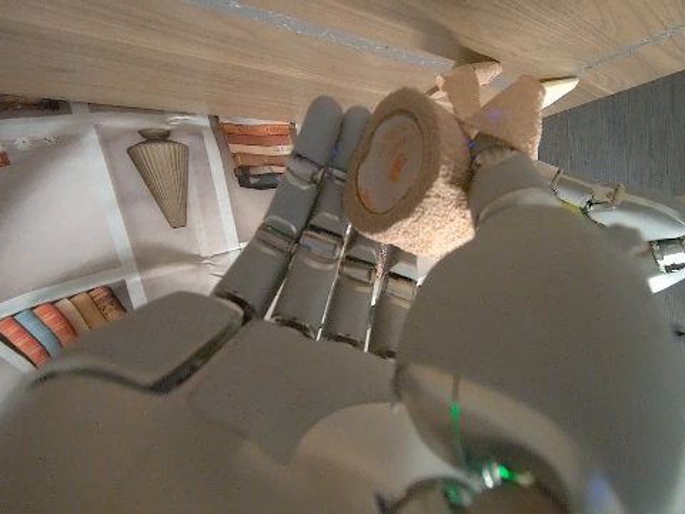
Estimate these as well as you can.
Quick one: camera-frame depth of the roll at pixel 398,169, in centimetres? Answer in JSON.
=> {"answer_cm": 10.3}
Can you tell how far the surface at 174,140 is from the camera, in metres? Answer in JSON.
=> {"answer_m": 0.511}
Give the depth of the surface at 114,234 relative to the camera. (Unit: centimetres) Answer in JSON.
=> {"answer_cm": 49.4}
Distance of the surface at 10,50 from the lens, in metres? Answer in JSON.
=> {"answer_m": 0.345}
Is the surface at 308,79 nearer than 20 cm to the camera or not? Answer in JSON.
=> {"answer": false}
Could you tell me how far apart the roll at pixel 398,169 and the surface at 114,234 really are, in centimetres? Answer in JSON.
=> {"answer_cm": 52.1}
